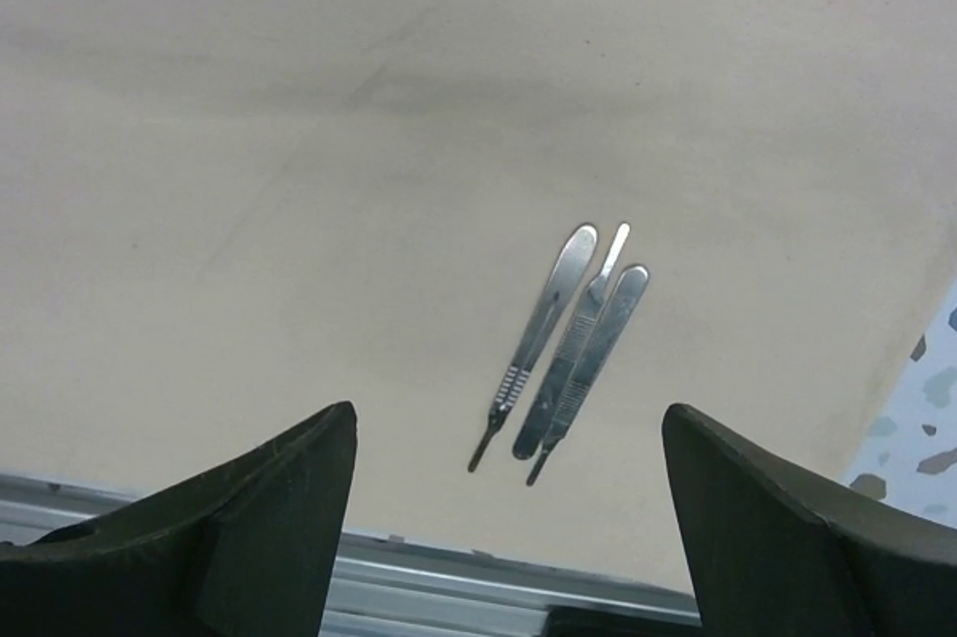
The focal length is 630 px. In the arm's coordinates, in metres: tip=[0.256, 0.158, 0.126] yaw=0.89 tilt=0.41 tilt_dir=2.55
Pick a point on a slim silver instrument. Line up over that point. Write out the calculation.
Slim silver instrument: pixel (574, 259)
Spot straight below the gripper: (522, 254)
Offset right in the image: about 0.021 m
Offset up in the image: about -0.002 m
Image right, in the arm's axes = (cos(yaw), sin(yaw)) = (cos(0.89), sin(0.89)) = (0.629, 0.777)
Image up, in the arm's axes = (-sin(yaw), cos(yaw)) = (-0.777, 0.629)
Move = offset right * image right + offset up * image up = 0.021 * (0.629, 0.777) + (-0.002) * (-0.777, 0.629) = (0.015, 0.015) m
Goal = tip + move = (0.256, 0.158) + (0.015, 0.015) = (0.271, 0.173) m
Length of the move = sqrt(0.015^2 + 0.015^2) = 0.021 m
Already lined up (within 0.02 m)? 0.021 >= 0.02, so no
